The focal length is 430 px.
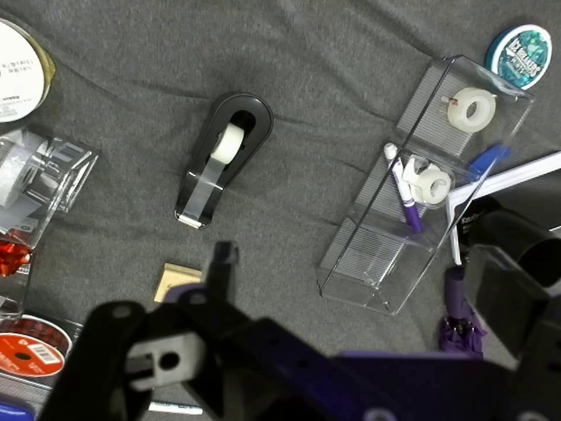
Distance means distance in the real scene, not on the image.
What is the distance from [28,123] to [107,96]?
3.54 inches

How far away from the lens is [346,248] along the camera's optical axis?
2.035ft

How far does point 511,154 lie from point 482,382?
0.60m

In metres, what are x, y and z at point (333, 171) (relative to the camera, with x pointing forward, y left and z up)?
(0.572, -0.070, 0.053)

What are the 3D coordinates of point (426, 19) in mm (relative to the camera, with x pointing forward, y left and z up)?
(507, -171, 224)

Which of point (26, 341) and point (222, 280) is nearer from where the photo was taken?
point (222, 280)

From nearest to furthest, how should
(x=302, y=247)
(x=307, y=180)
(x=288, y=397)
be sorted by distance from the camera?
1. (x=288, y=397)
2. (x=307, y=180)
3. (x=302, y=247)

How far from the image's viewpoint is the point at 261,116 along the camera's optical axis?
1.504 feet

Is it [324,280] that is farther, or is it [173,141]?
[324,280]

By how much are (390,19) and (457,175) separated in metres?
0.23

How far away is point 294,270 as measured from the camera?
0.63 meters

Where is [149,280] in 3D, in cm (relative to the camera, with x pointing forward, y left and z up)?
(58.6, 17.9, -9.7)

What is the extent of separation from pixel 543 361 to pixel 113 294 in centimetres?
57.9

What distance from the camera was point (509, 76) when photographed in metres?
0.54

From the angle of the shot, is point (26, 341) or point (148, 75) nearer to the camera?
point (148, 75)

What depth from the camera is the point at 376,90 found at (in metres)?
0.54

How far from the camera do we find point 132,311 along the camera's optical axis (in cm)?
10.7

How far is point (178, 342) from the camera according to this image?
111 millimetres

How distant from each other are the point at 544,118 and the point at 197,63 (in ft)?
1.55

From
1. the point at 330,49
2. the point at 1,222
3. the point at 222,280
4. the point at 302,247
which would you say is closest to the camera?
the point at 222,280

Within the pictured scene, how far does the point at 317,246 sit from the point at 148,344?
51.9 centimetres

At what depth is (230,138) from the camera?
460mm

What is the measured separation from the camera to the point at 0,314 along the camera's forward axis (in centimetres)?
50.5
